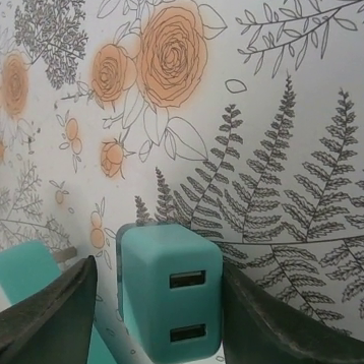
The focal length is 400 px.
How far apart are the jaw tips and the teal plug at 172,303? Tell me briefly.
The teal plug at 172,303 lies roughly 2.1 cm from the fingertips.
